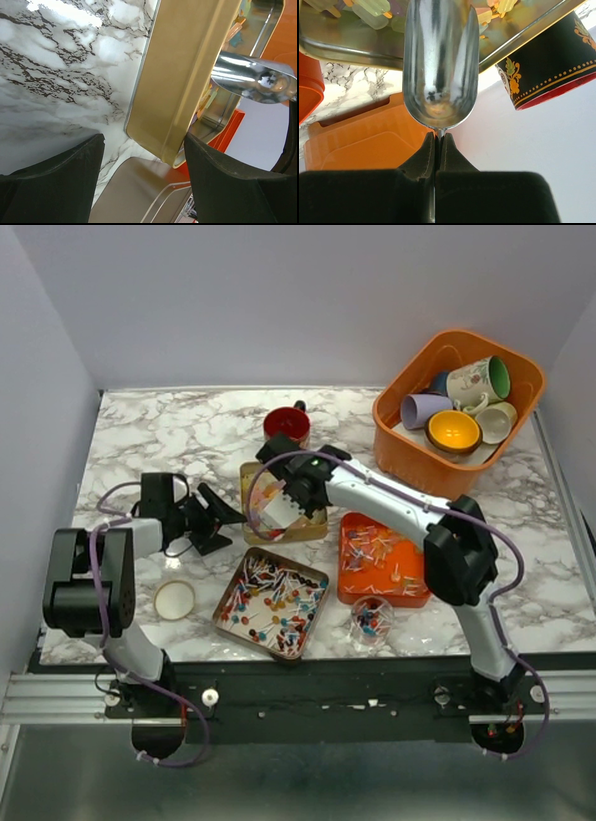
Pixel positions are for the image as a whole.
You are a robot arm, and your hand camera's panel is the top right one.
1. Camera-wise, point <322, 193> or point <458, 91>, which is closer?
point <322, 193>
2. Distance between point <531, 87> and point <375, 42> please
about 15.3 centimeters
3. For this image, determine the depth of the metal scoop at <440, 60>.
about 11.0 centimeters
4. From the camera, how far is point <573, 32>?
about 17.7 centimeters
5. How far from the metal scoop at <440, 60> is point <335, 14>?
about 7.4 centimeters
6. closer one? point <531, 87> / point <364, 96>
point <531, 87>
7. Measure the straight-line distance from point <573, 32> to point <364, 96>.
about 28.7 centimeters
